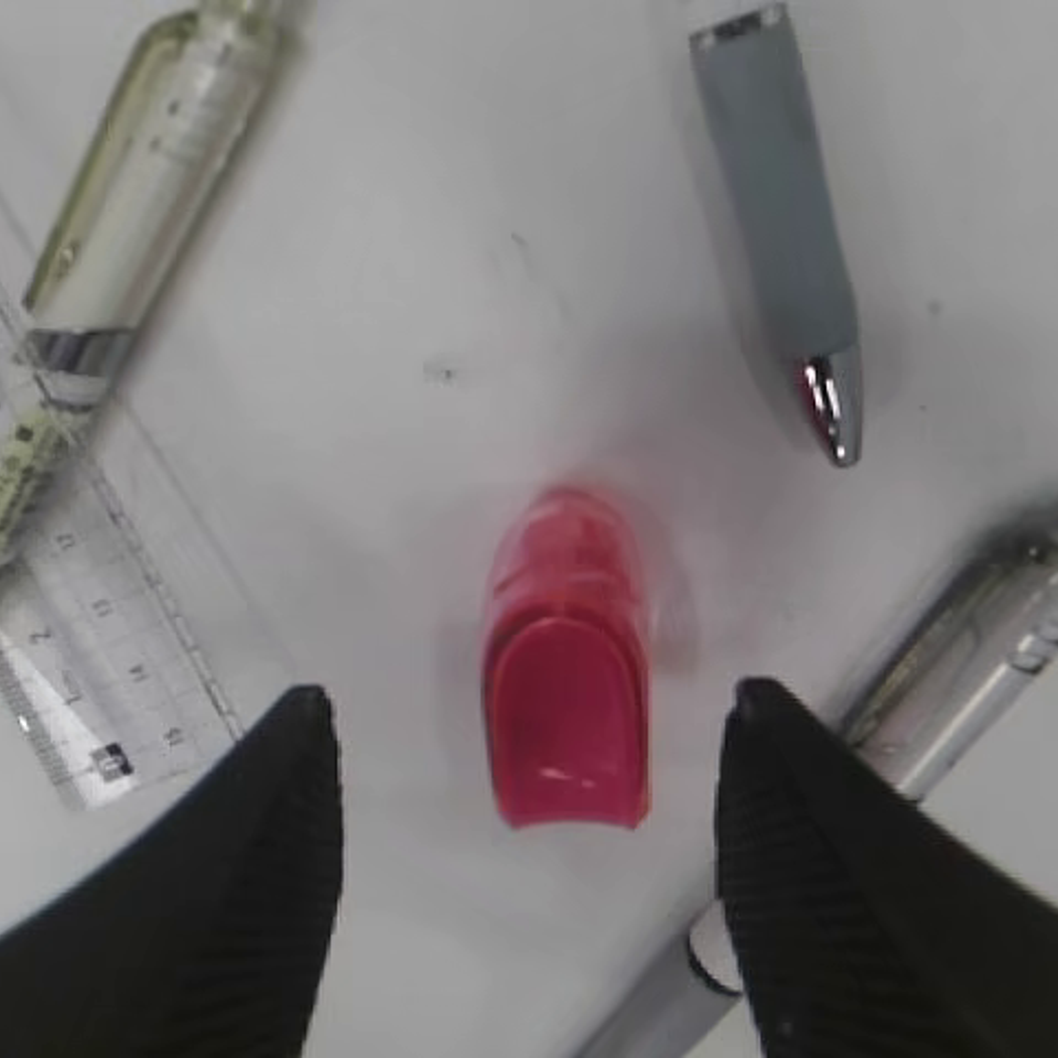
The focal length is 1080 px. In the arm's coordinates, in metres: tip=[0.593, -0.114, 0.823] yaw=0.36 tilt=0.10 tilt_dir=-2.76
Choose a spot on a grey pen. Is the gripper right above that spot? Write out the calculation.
Grey pen: pixel (783, 199)
Spot straight below the gripper: (523, 707)
Offset right in the picture ≈ 0.028 m
Offset up in the picture ≈ 0.051 m
Picture right, in the arm's axes = (cos(yaw), sin(yaw)) = (cos(0.36), sin(0.36)) = (0.936, 0.352)
Picture up, in the arm's axes = (-sin(yaw), cos(yaw)) = (-0.352, 0.936)
Move = offset right · picture right + offset up · picture up = 0.028 · (0.936, 0.352) + 0.051 · (-0.352, 0.936) = (0.008, 0.058) m
Goal = tip + move = (0.593, -0.114) + (0.008, 0.058) = (0.601, -0.056) m
Length of the move = √(0.008² + 0.058²) = 0.059 m
Lined up (within 0.02 m)? 0.059 ≥ 0.02, so no
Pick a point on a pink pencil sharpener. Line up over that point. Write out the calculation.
Pink pencil sharpener: pixel (571, 664)
Spot straight below the gripper: (523, 707)
Offset right in the picture ≈ 0.005 m
Offset up in the picture ≈ 0.005 m
Picture right, in the arm's axes = (cos(yaw), sin(yaw)) = (cos(0.36), sin(0.36)) = (0.936, 0.352)
Picture up, in the arm's axes = (-sin(yaw), cos(yaw)) = (-0.352, 0.936)
Move = offset right · picture right + offset up · picture up = 0.005 · (0.936, 0.352) + 0.005 · (-0.352, 0.936) = (0.003, 0.006) m
Goal = tip + move = (0.593, -0.114) + (0.003, 0.006) = (0.596, -0.108) m
Length of the move = √(0.003² + 0.006²) = 0.007 m
Lined up already (within 0.02 m)? 0.007 < 0.02, so yes
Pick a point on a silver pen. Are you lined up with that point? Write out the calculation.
Silver pen: pixel (992, 620)
Spot straight below the gripper: (523, 707)
Offset right in the picture ≈ 0.060 m
Offset up in the picture ≈ -0.001 m
Picture right, in the arm's axes = (cos(yaw), sin(yaw)) = (cos(0.36), sin(0.36)) = (0.936, 0.352)
Picture up, in the arm's axes = (-sin(yaw), cos(yaw)) = (-0.352, 0.936)
Move = offset right · picture right + offset up · picture up = 0.060 · (0.936, 0.352) + (-0.001) · (-0.352, 0.936) = (0.057, 0.020) m
Goal = tip + move = (0.593, -0.114) + (0.057, 0.020) = (0.650, -0.094) m
Length of the move = √(0.057² + 0.020²) = 0.060 m
Lined up (within 0.02 m)? 0.060 ≥ 0.02, so no
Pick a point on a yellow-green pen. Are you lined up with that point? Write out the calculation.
Yellow-green pen: pixel (135, 199)
Spot straight below the gripper: (523, 707)
Offset right in the picture ≈ -0.051 m
Offset up in the picture ≈ 0.050 m
Picture right, in the arm's axes = (cos(yaw), sin(yaw)) = (cos(0.36), sin(0.36)) = (0.936, 0.352)
Picture up, in the arm's axes = (-sin(yaw), cos(yaw)) = (-0.352, 0.936)
Move = offset right · picture right + offset up · picture up = -0.051 · (0.936, 0.352) + 0.050 · (-0.352, 0.936) = (-0.065, 0.029) m
Goal = tip + move = (0.593, -0.114) + (-0.065, 0.029) = (0.528, -0.085) m
Length of the move = √((-0.065)² + 0.029²) = 0.071 m
Lined up (within 0.02 m)? 0.071 ≥ 0.02, so no
